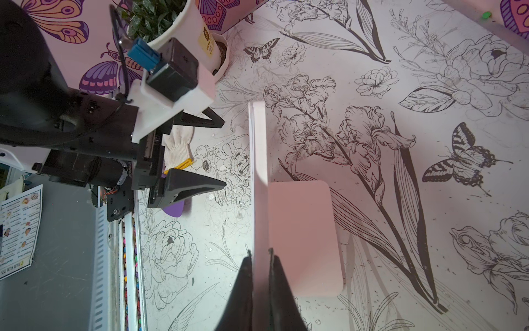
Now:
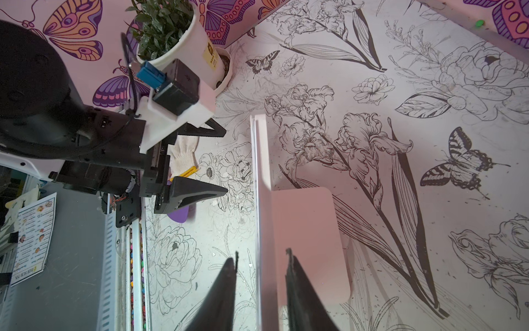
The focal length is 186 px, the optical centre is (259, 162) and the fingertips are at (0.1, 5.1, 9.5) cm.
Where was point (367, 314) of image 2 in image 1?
[366, 309]
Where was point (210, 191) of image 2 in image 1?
[208, 185]
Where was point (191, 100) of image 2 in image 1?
[190, 84]
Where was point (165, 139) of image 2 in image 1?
[160, 128]
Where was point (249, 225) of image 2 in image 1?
[247, 220]
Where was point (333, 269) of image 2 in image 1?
[326, 265]
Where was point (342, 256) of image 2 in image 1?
[337, 252]
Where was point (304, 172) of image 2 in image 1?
[304, 166]
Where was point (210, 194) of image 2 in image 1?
[207, 187]
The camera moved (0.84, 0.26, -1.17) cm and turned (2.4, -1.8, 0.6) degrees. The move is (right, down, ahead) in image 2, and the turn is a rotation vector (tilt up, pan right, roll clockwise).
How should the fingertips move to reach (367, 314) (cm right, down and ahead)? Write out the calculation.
Match in image 1: (366, 309)
Lens distortion: small
Without the rotation = (366, 309) rotated by (-2.4, 1.8, -0.6) degrees = (380, 324)
Parallax in x = 380 - 367 = 13 px
Pixels from centre = 380 - 259 = 121 px
Depth = (focal length * move right - pixels from centre * move ahead) / parallax = (186 * 0.84 - 121 * (-1.17)) / 13 = (156.24 - (-141.57)) / 13 = 297.81 / 13 = 22.9 cm
Right of the camera: about 13.3 cm
Down from the camera: about 17.5 cm
Offset = (right, down, depth) - fingertips = (13.3, 17.5, 22.9) - (0.1, 5.1, 9.5) = (13.2, 12.4, 13.4) cm
Between the fingers? no
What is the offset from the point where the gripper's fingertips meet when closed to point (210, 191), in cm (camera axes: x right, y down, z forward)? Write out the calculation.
Match in image 1: (208, 185)
Lens distortion: small
Without the rotation = (208, 185) rotated by (-2.4, 1.8, -0.6) degrees = (214, 193)
Parallax in x = 214 - 210 = 4 px, too small to triangulate
Depth by eye: about 22.9 cm
Right of the camera: about -6.0 cm
Down from the camera: about 3.4 cm
Offset = (right, down, depth) - fingertips = (-6.0, 3.4, 22.9) - (0.1, 5.1, 9.5) = (-6.1, -1.7, 13.4) cm
Between the fingers? no
